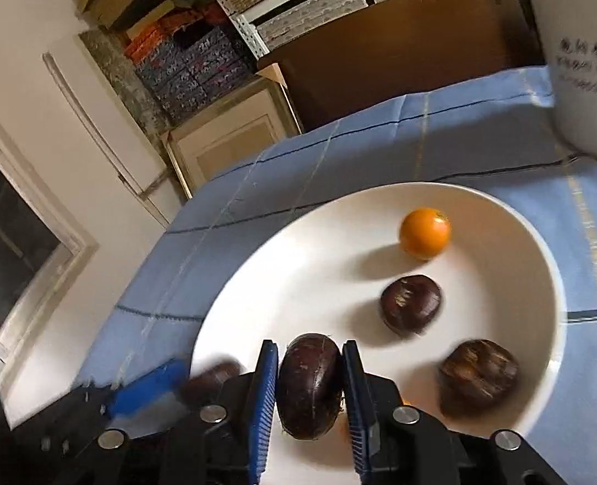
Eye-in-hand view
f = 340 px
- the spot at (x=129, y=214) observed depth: 51.8 inches
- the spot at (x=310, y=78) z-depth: 41.4 inches
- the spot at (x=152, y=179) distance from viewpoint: 55.6 inches
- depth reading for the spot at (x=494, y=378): 5.1 inches
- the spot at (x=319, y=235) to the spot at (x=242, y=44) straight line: 44.7 inches
